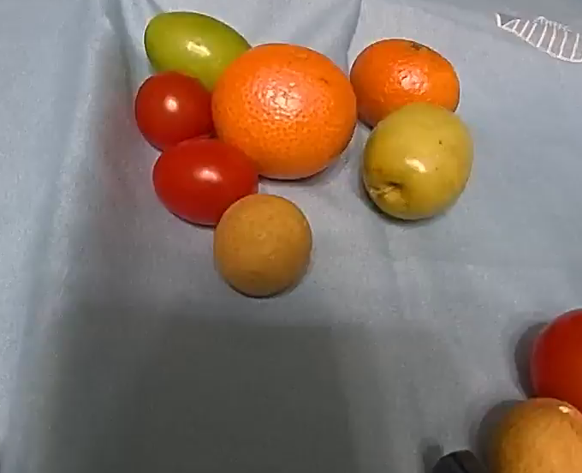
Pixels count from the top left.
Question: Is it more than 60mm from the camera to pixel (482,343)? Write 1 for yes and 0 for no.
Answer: 1

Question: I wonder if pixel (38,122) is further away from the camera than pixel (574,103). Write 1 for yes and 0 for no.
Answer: 0

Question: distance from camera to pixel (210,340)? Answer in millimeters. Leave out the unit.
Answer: 124

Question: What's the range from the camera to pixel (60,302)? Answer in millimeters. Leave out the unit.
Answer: 96

